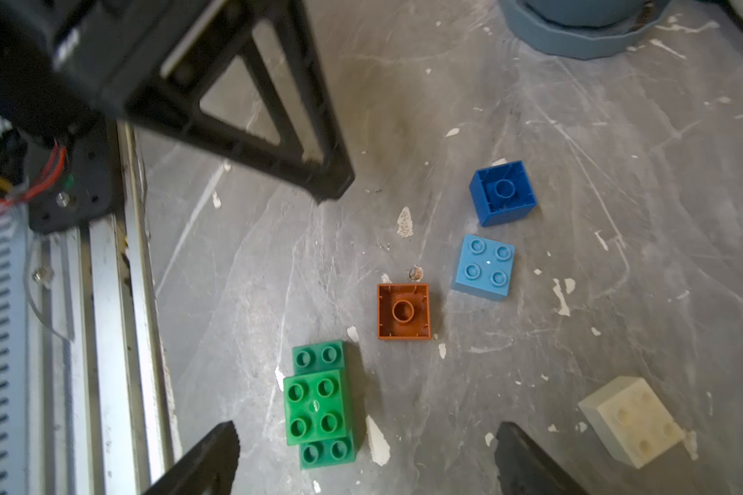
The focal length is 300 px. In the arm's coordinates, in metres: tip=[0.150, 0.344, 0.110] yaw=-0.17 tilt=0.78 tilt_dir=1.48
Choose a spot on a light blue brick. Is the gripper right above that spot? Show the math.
Light blue brick: pixel (485, 263)
Going straight down, the gripper lands at: (374, 406)
Error right in the picture: about 0.072 m
Error up in the picture: about 0.080 m
Picture right, in the arm's axes = (cos(yaw), sin(yaw)) = (cos(-0.17), sin(-0.17)) = (0.986, -0.169)
Picture up, in the arm's axes = (-sin(yaw), cos(yaw)) = (0.169, 0.986)
Move = error right * picture right + error up * picture up = 0.072 * (0.986, -0.169) + 0.080 * (0.169, 0.986) = (0.085, 0.067) m
Goal = tip + move = (0.150, 0.344) + (0.085, 0.067) = (0.235, 0.411) m
Distance to move = sqrt(0.085^2 + 0.067^2) = 0.108 m
Lined up (within 0.02 m)? 0.108 >= 0.02, so no
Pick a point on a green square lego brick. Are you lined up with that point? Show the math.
Green square lego brick: pixel (313, 358)
Going straight down, the gripper lands at: (374, 406)
Error right in the picture: about -0.036 m
Error up in the picture: about 0.026 m
Picture right, in the arm's axes = (cos(yaw), sin(yaw)) = (cos(-0.17), sin(-0.17)) = (0.986, -0.169)
Picture up, in the arm's axes = (-sin(yaw), cos(yaw)) = (0.169, 0.986)
Move = error right * picture right + error up * picture up = -0.036 * (0.986, -0.169) + 0.026 * (0.169, 0.986) = (-0.031, 0.032) m
Goal = tip + move = (0.150, 0.344) + (-0.031, 0.032) = (0.119, 0.376) m
Distance to move = sqrt((-0.031)^2 + 0.032^2) = 0.045 m
Lined up (within 0.02 m)? 0.045 >= 0.02, so no
